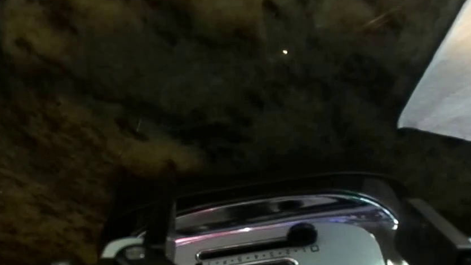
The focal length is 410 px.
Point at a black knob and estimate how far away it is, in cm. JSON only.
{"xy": [302, 235], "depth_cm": 19.0}
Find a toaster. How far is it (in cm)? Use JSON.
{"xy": [344, 264], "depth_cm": 18.0}
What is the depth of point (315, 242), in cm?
18.8
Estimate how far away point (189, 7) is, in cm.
17.6
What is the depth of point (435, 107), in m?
0.207
